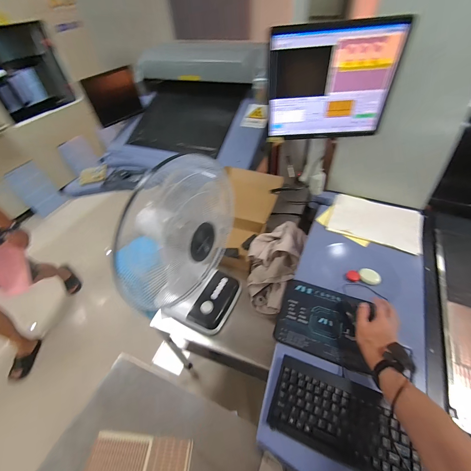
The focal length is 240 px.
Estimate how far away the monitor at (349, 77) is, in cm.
72.6
